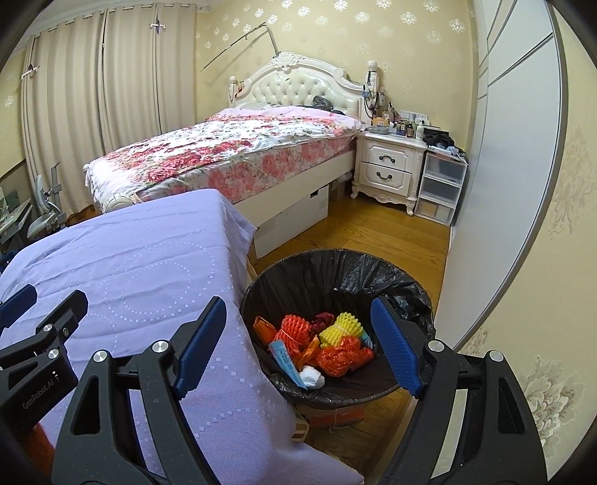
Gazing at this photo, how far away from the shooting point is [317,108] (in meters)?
1.82

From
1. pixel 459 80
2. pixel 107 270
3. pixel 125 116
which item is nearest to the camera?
pixel 107 270

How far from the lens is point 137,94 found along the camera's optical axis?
184.7 cm

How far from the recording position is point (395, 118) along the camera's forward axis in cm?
162.5

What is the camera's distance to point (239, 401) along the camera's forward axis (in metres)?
0.14

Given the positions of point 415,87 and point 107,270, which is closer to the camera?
point 107,270

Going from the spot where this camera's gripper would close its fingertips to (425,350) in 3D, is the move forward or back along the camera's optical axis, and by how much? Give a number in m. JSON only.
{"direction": "back", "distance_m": 0.063}

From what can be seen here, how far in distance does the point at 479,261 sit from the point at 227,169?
0.90m

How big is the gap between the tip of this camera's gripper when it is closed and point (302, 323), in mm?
216

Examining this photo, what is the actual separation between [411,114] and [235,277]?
2.00 metres

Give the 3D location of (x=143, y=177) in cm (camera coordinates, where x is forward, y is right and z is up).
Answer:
(59.1, -49.7, 20.1)

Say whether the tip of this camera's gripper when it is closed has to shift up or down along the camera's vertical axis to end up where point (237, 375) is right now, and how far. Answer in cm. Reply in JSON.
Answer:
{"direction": "down", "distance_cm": 7.1}

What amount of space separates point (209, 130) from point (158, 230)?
4.598 ft

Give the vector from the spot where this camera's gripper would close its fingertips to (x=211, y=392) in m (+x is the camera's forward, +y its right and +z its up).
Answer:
(0.012, -0.070, -0.082)

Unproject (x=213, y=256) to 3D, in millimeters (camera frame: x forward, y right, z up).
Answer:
(278, -110, -20)

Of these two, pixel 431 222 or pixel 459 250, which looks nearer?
pixel 459 250

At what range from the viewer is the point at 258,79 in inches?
84.77

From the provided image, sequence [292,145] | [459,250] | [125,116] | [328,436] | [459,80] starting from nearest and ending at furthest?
[328,436], [459,250], [292,145], [459,80], [125,116]

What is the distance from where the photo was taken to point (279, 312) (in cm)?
36.4

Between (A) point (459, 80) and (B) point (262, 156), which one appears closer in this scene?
(B) point (262, 156)

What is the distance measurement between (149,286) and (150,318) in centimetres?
5.1

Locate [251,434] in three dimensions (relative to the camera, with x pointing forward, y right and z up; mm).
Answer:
(118, -34, -138)

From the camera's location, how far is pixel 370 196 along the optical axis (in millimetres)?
1766

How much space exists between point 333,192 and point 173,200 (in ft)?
4.54

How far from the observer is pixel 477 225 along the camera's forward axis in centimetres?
66.3

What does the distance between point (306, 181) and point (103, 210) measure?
1.03 m

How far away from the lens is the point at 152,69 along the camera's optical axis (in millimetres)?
1823
